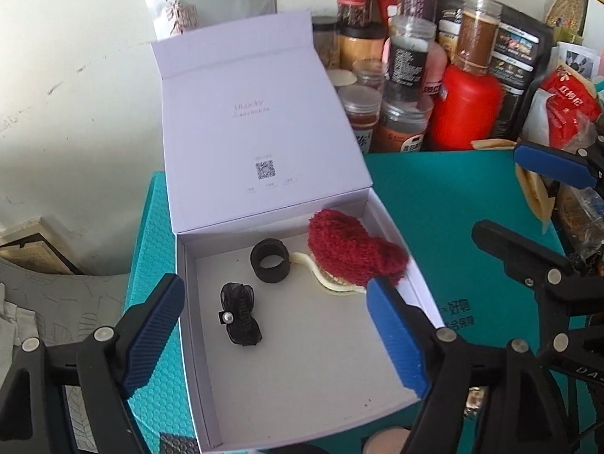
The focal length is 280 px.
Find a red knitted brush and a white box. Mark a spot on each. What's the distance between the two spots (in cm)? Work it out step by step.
Red knitted brush: at (352, 251), depth: about 24.5 cm
White box: at (207, 384), depth: about 22.7 cm
Difference across the image: about 19.0 cm
Depth difference = 24.5 - 22.7 = 1.8 cm
Total distance = sqrt(difference across the image^2 + depth difference^2) = sqrt(19.0^2 + 1.8^2) = 19.1 cm
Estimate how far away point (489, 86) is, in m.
0.30
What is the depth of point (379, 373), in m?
0.23
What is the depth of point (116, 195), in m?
0.57
